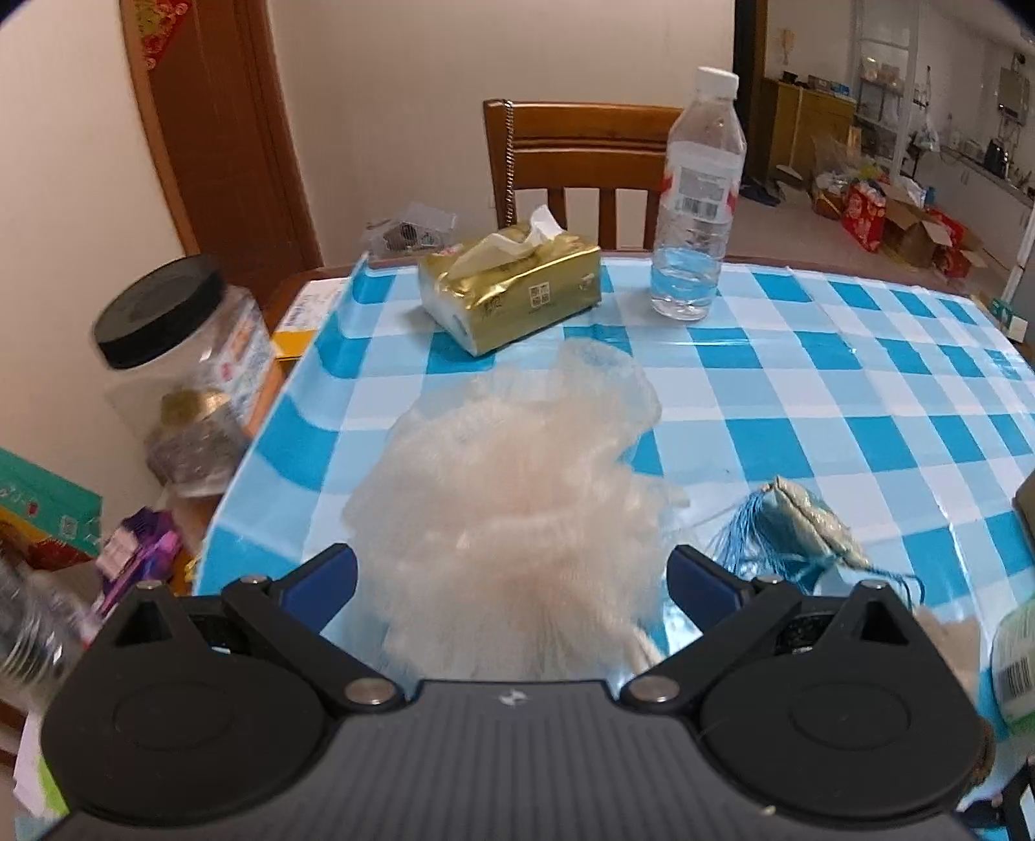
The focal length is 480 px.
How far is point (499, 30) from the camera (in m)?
1.320
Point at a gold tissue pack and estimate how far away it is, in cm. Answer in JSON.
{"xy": [490, 290], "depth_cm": 35.9}
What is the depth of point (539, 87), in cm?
149.9
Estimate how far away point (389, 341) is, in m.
0.406
